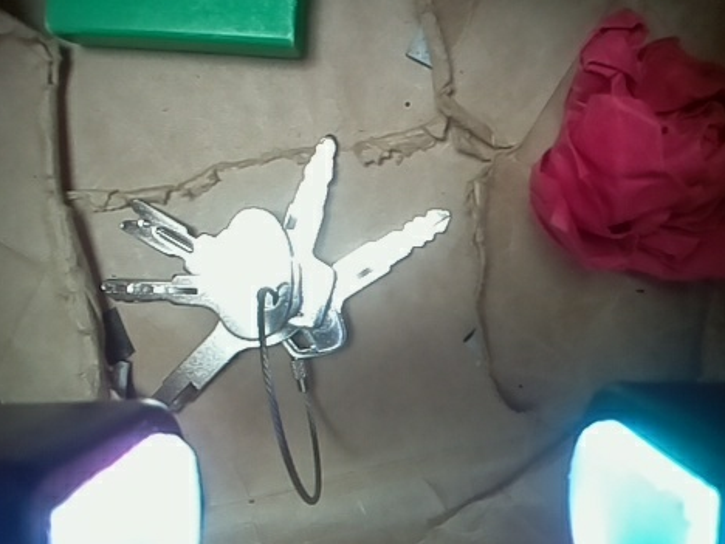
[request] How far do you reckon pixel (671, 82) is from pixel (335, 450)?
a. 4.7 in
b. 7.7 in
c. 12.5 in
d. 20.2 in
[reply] a
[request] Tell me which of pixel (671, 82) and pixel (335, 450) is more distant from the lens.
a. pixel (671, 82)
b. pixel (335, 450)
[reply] b
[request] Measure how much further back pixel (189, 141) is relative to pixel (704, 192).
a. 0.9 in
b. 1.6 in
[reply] b
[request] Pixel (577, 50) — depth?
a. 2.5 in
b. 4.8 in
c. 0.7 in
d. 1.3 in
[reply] b
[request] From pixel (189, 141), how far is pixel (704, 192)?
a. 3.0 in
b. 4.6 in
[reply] b
